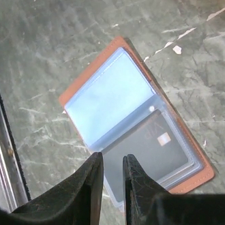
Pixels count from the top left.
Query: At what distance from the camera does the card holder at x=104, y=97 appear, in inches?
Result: 10.7 in
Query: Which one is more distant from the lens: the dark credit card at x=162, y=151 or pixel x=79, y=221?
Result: the dark credit card at x=162, y=151
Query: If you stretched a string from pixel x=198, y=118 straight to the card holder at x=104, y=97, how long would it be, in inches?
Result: 3.7 in
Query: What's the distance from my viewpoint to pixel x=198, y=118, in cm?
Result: 22.8 cm
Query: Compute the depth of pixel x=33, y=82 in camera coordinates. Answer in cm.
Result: 35.0 cm
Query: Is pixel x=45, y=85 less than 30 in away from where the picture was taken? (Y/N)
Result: Y
